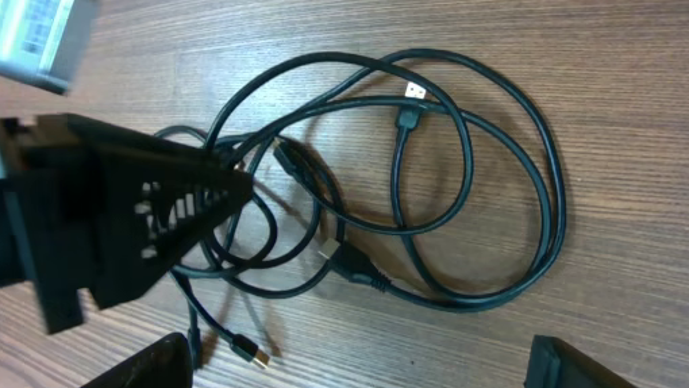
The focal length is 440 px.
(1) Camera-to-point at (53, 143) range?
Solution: Roughly 0.169 m.
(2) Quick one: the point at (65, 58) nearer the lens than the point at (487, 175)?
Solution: Yep.
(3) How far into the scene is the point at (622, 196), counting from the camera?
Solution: Roughly 0.234 m.
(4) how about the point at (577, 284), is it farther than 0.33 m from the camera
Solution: Nope.
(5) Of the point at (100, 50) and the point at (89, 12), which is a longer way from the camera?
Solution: The point at (100, 50).
